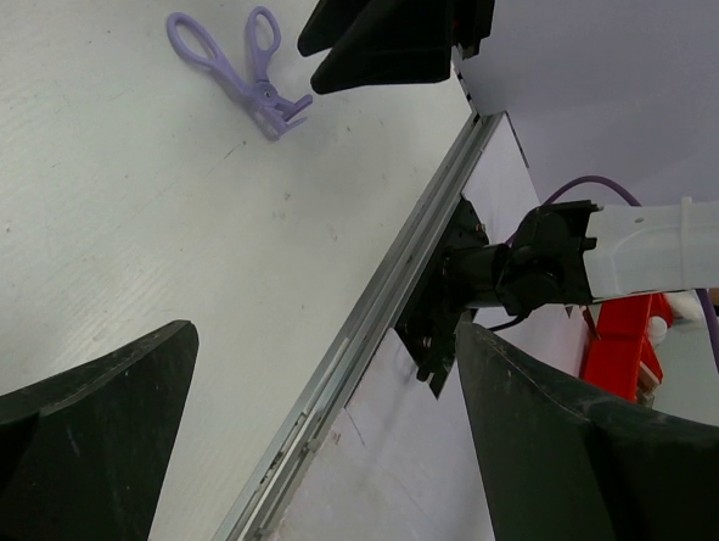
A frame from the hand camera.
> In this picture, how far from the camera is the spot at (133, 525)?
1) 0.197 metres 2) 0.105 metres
2
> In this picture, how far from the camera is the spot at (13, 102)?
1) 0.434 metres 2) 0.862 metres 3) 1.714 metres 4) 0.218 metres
4
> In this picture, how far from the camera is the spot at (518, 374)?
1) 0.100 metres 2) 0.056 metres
1
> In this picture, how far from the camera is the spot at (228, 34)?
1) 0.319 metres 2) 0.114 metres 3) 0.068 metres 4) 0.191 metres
1
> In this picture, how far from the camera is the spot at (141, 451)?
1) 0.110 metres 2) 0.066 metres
1
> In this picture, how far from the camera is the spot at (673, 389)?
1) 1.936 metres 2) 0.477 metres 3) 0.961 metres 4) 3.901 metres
3
